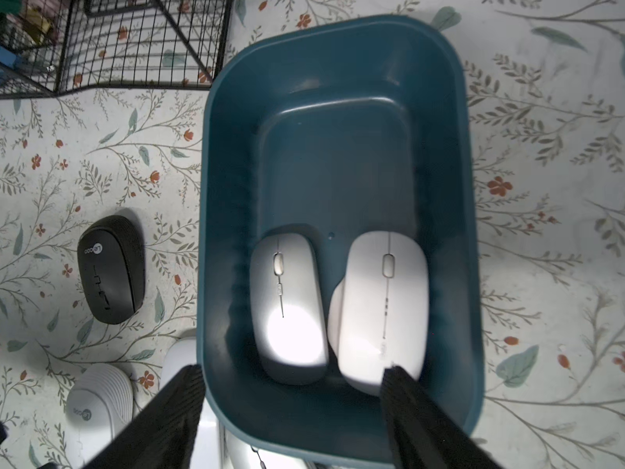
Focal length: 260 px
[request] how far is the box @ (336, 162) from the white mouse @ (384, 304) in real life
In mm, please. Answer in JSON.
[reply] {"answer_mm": 113}
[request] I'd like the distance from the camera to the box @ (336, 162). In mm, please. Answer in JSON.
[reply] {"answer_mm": 226}
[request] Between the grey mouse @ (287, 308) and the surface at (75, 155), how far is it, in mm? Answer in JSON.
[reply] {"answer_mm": 301}
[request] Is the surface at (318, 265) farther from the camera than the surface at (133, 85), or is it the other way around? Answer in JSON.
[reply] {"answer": "surface at (133, 85)"}
